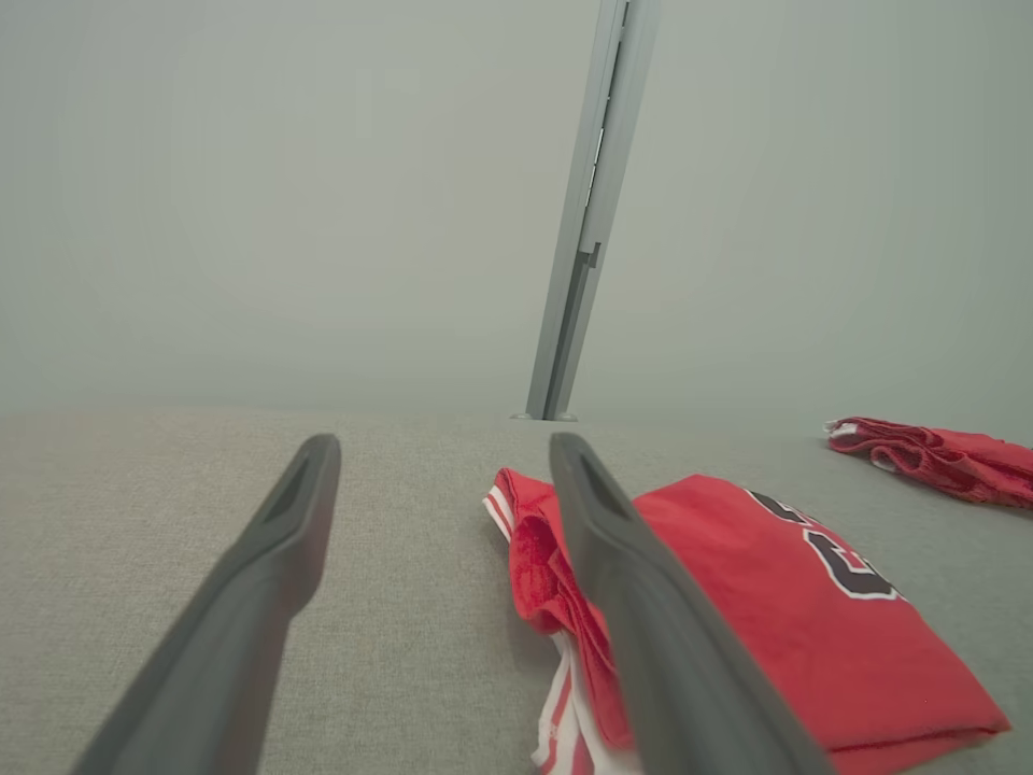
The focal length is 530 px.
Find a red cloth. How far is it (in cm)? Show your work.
Pixel: (982, 469)
Opposite edges: (957, 497), (971, 433)
Span in pixels = sqrt((971 - 957)**2 + (497 - 433)**2) = 66 px
Physical span ~ 5.6 cm
Distance = focal length * physical span / span in pixels = 530 * 5.6 / 66 = 45.0 cm
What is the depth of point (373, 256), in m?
0.690
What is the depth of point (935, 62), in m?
0.666
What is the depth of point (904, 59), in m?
0.662
